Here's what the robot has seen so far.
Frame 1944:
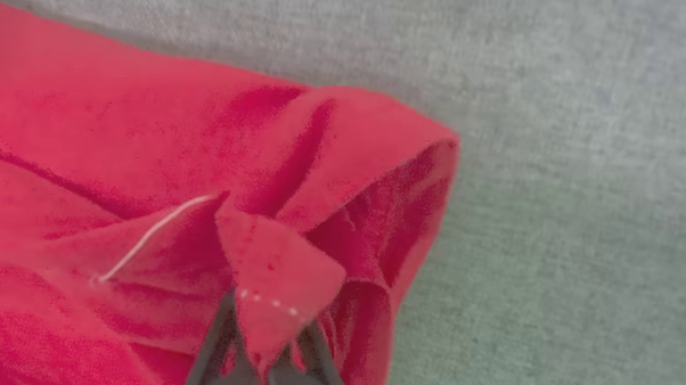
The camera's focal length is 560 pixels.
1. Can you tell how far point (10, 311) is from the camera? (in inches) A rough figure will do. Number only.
5
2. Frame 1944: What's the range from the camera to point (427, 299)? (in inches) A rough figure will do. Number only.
6
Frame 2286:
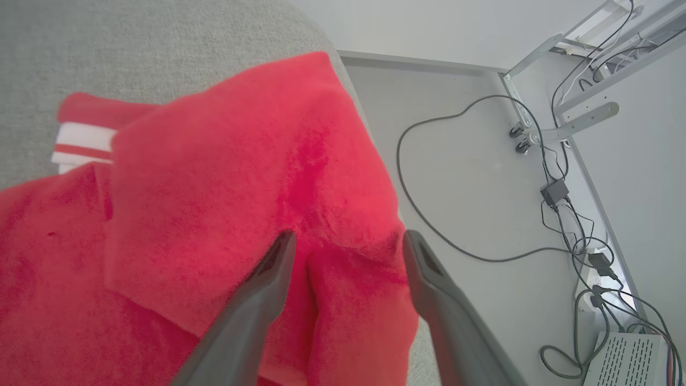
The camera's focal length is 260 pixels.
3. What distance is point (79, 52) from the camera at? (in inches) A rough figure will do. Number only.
7
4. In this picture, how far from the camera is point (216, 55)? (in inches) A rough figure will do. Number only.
8
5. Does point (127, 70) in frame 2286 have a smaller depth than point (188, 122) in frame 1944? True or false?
false
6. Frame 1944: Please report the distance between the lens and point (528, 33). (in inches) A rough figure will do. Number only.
5
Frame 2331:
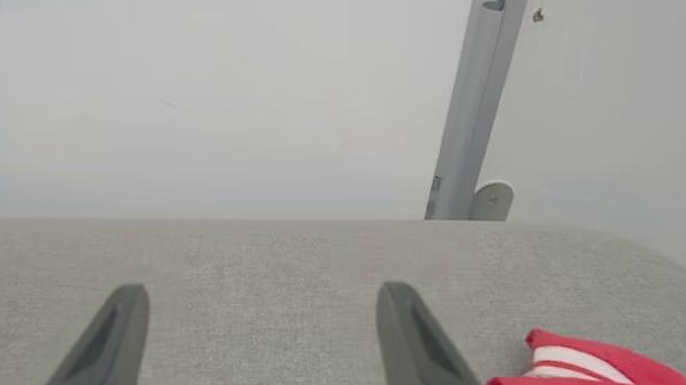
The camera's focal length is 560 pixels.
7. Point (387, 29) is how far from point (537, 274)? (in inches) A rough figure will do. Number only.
9
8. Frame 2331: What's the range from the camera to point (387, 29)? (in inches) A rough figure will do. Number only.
20
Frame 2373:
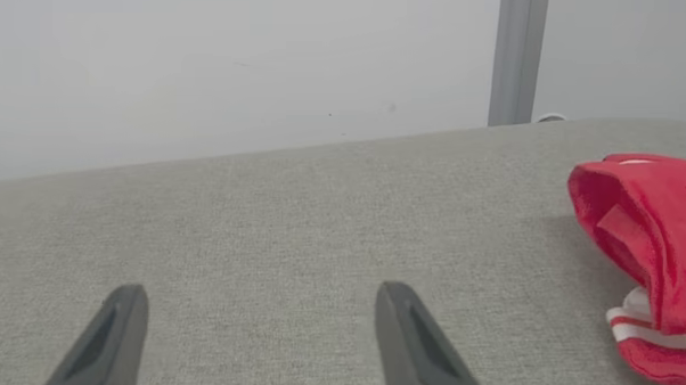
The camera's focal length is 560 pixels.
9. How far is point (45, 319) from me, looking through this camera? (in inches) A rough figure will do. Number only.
11
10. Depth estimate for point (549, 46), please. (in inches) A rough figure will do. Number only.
28
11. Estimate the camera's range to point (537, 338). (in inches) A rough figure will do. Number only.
10
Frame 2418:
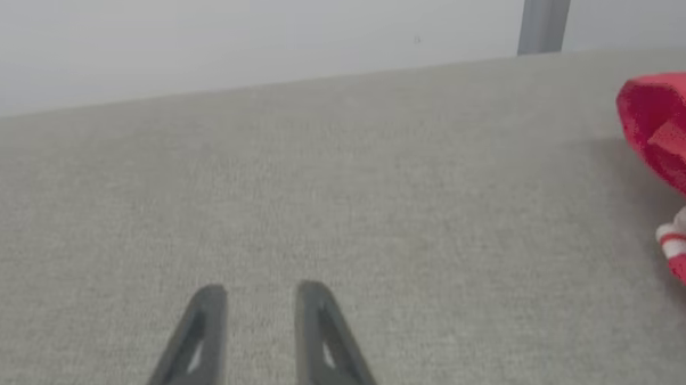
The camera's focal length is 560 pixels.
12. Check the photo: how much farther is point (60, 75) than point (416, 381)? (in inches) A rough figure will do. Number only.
14
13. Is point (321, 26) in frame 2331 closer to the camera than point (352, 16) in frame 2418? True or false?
true
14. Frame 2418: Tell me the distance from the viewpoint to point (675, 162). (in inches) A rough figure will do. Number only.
10
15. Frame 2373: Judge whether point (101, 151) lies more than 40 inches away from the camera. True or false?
false
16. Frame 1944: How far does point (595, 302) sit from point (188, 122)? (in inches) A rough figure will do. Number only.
4
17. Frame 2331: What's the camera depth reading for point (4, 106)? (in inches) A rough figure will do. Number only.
19
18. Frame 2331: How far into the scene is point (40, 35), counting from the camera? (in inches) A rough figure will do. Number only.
18
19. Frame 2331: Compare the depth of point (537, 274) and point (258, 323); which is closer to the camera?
point (258, 323)
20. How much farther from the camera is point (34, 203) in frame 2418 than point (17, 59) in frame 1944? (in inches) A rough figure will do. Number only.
7
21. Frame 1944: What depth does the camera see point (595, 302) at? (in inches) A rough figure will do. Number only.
5
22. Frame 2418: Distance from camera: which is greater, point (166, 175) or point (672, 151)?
point (166, 175)
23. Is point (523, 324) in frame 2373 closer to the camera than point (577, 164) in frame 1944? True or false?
false
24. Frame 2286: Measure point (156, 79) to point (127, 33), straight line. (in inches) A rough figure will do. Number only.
2
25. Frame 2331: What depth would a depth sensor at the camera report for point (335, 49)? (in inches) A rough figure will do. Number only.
20
